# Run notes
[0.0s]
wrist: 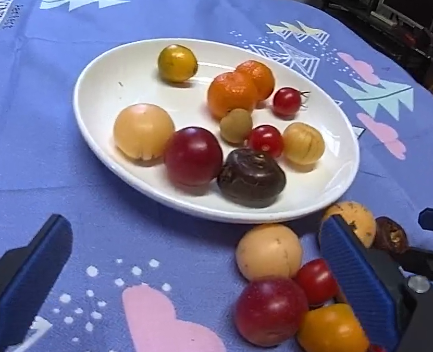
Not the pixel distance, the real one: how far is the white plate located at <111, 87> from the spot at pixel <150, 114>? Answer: 8.8 cm
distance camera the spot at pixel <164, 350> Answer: 15.2 cm
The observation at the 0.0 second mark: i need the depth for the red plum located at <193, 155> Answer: 20.4 cm
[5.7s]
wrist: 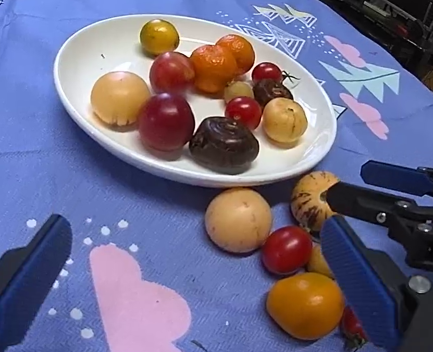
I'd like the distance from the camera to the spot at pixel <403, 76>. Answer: 45.0 cm
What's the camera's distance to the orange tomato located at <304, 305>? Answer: 15.1 cm
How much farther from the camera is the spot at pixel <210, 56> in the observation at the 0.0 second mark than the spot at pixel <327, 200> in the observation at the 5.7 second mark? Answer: 17.4 cm
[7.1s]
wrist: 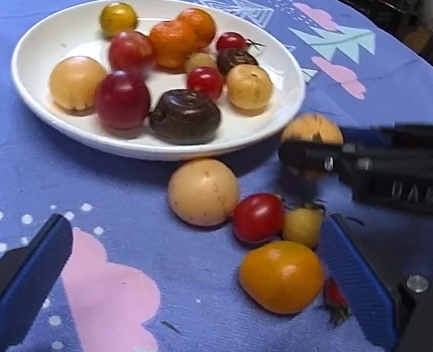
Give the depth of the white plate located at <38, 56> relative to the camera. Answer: 23.7 cm
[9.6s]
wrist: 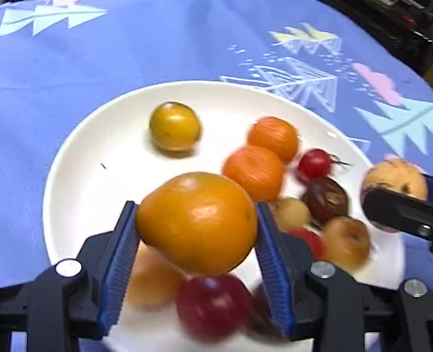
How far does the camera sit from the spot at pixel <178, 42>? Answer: 38.3 cm
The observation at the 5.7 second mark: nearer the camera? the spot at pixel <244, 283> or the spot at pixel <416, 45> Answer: the spot at pixel <244, 283>
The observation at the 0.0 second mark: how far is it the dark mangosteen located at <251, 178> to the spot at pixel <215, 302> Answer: 8.3 cm
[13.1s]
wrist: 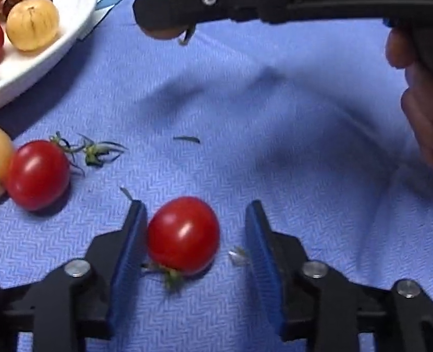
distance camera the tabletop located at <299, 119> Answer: 18.8 cm
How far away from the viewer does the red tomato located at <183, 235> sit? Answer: 11.4 cm
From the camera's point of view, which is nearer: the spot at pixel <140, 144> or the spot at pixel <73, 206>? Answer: the spot at pixel <73, 206>
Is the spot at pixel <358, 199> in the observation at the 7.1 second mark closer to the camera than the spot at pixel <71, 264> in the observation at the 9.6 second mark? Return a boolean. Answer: false
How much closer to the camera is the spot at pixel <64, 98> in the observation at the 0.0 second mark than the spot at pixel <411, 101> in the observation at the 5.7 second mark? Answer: 13.2 cm
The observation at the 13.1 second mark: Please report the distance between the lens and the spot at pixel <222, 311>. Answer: 12.0 cm
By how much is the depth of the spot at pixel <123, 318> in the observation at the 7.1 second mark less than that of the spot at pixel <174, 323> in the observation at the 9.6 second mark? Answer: 2.7 cm
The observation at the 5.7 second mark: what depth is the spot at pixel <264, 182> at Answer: 19.8 cm
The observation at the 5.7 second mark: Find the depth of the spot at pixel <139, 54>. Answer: 31.4 cm
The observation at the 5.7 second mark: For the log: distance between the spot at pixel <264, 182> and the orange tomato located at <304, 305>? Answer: 8.0 cm
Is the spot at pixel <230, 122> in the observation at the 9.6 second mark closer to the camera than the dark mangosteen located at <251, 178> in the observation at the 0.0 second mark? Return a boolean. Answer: false
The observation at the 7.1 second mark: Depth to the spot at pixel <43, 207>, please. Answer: 17.3 cm
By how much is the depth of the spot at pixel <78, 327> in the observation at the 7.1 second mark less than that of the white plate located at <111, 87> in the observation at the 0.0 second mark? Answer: 14.8 cm
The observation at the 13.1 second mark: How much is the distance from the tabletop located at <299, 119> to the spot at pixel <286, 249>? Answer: 11.3 cm
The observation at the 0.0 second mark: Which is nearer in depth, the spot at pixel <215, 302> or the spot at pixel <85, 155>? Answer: the spot at pixel <215, 302>
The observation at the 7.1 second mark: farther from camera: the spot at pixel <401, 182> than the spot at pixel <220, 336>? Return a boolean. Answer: false
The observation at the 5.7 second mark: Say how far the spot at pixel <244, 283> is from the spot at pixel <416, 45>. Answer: 131.2 cm
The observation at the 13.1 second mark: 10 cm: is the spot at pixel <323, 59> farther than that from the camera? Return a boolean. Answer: true
